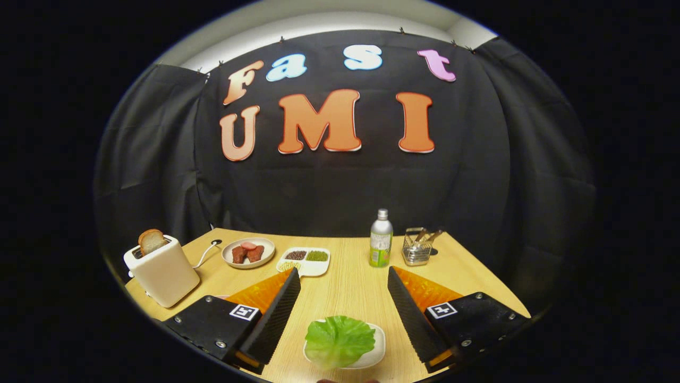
What's the camera depth reading for point 262,106 (cm)?

70.8 cm

camera to point 346,290 distance pls
Measure in cm.

37.3 cm

Camera-to-point 414,264 range (cm)?

44.4 cm

How far off is point 229,239 from whoever took this picture (cm)?

62.9 cm

What's the camera depth reading for point 270,165 (cm)?

78.0 cm

Check: point 339,213 nearer than 50 cm to camera?

nope

